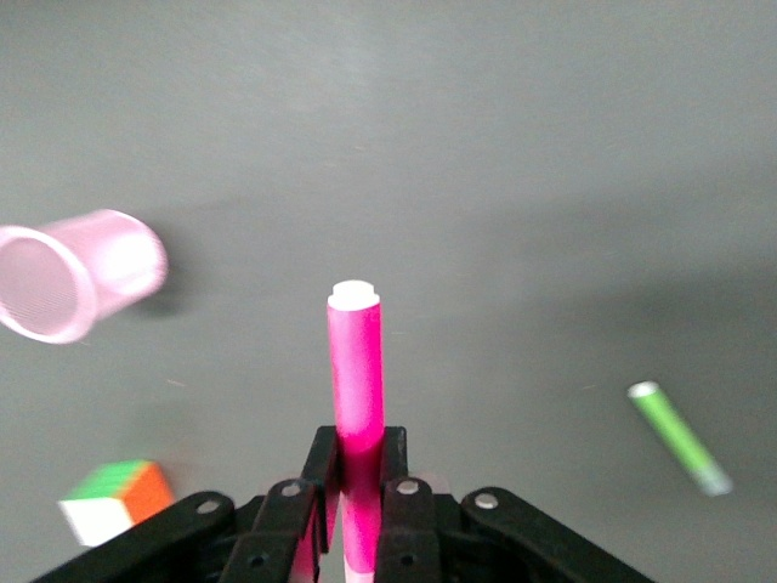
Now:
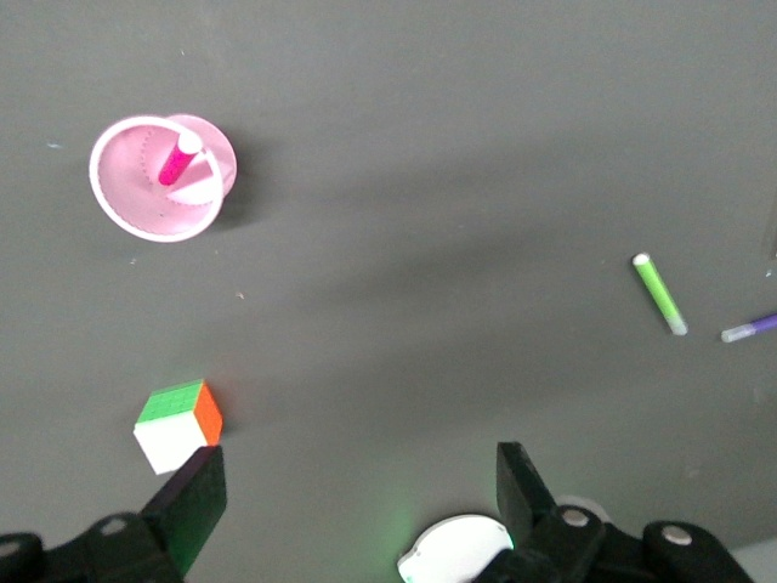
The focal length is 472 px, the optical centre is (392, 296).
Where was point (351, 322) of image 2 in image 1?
[284, 422]
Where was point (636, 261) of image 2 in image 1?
[635, 391]
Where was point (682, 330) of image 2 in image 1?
[721, 486]
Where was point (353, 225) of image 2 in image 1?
[277, 322]
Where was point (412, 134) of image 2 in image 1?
[331, 229]
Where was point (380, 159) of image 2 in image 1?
[299, 256]
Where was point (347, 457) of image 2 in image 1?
hidden
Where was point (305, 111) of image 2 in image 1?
[219, 206]
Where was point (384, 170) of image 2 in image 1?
[304, 267]
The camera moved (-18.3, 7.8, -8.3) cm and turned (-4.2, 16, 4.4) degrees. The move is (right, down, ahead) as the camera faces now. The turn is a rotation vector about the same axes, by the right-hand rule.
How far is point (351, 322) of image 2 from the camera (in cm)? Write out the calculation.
In image 1: (284, 422)
Lens distortion: small
Without the rotation = (284, 422) rotated by (4.2, -16, -4.4) degrees = (145, 411)
Shift in x = 145 − 351 = -206 px
Pixels from centre = 145 − 392 = -247 px
Depth = (focal length × move right − pixels from centre × move ahead) ÷ shift = (472 × (-18.3) − (-247) × (-8.3)) ÷ (-206) = (-8637.6 − 2050.1) ÷ (-206) = -10687.7 ÷ (-206) = 51.9 cm
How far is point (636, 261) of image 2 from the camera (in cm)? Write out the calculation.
In image 1: (635, 391)
Lens distortion: small
Without the rotation = (635, 391) rotated by (4.2, -16, -4.4) degrees = (489, 336)
Shift in x = 489 − 636 = -147 px
Pixels from centre = 489 − 392 = 97 px
Depth = (focal length × move right − pixels from centre × move ahead) ÷ shift = (472 × (-18.3) − 97 × (-8.3)) ÷ (-147) = (-8637.6 − (-805.1)) ÷ (-147) = -7832.5 ÷ (-147) = 53.3 cm
